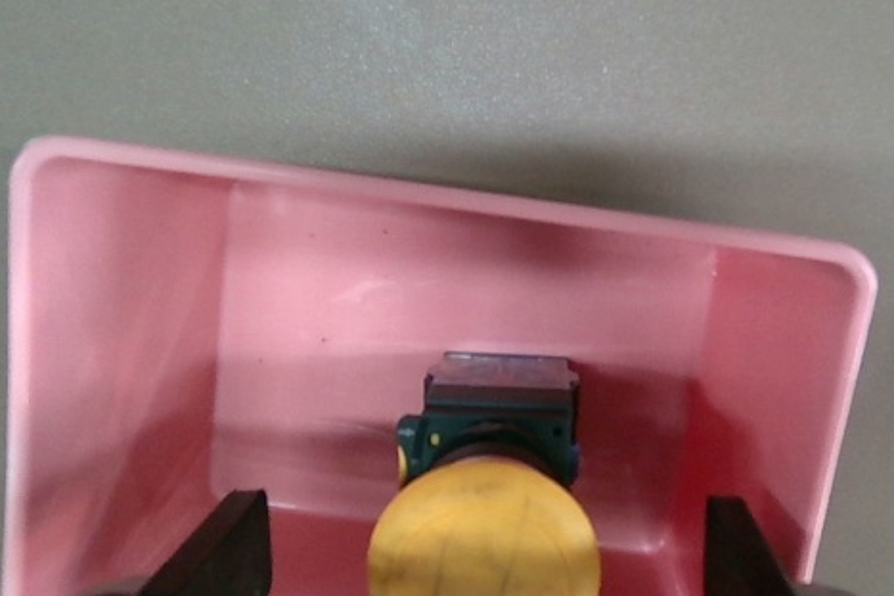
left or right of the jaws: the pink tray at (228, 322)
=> Left
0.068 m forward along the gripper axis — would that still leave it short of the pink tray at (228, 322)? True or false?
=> False
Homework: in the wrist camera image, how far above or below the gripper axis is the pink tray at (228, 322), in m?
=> 0.036 m up
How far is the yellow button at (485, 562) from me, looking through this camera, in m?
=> ~0.118 m
